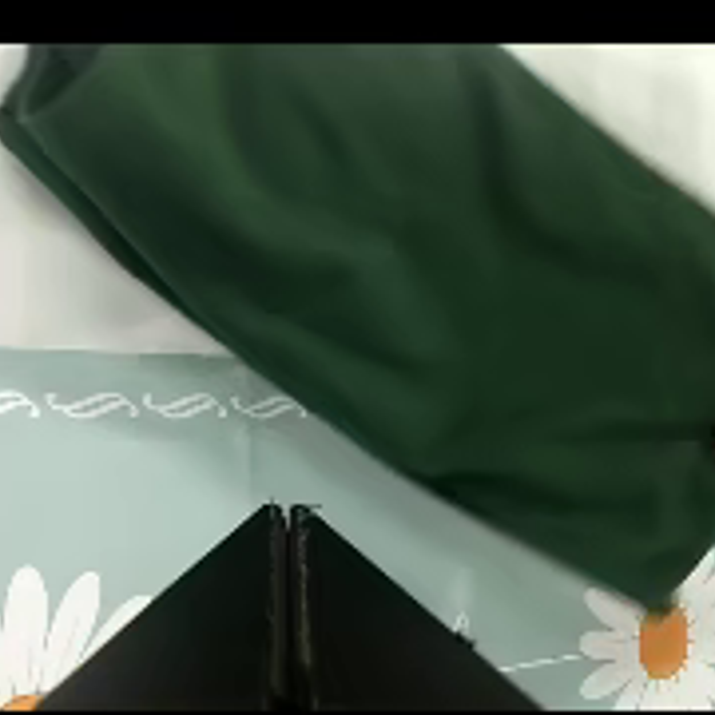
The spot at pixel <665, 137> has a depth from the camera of 477 mm.
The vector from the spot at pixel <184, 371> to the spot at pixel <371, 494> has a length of 91 mm.
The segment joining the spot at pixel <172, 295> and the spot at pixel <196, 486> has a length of 67 mm.
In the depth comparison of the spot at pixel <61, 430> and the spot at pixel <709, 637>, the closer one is the spot at pixel <61, 430>.
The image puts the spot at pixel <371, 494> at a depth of 370 mm.
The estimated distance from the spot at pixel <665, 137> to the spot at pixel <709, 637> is 246 mm.
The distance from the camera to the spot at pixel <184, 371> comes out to 329 mm.
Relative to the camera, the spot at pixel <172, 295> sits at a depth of 328 mm.
